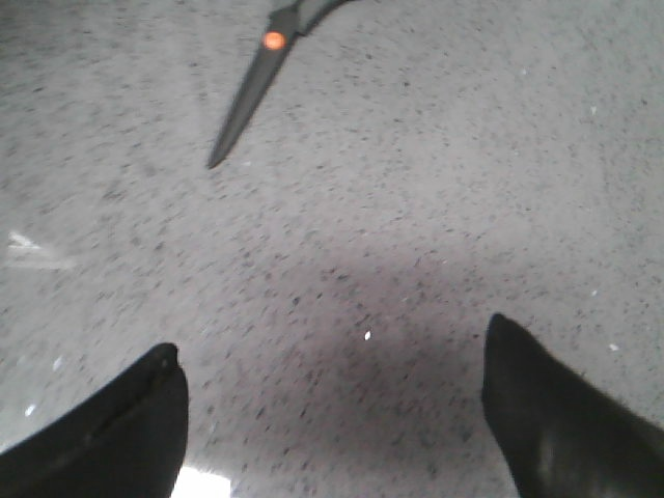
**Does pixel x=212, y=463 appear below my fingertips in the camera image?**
yes

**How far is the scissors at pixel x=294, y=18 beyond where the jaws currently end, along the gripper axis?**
0.227m

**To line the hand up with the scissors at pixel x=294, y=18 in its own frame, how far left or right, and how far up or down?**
left 0.025m, then up 0.085m

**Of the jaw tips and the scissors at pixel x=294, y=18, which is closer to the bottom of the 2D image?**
the jaw tips

